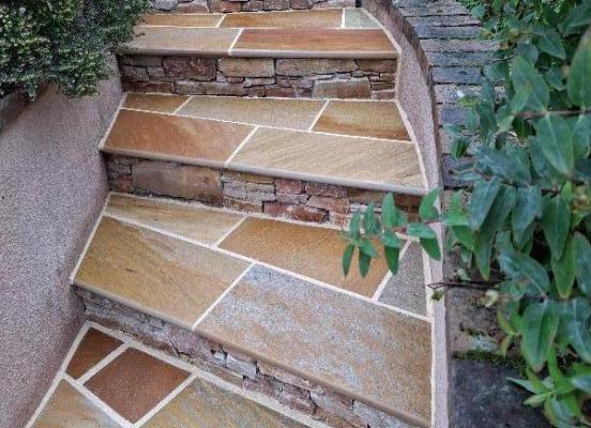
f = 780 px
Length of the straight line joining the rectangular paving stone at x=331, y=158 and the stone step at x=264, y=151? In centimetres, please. approx 21.5 centimetres
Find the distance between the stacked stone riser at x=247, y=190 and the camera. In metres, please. About 2.418 metres from the camera.
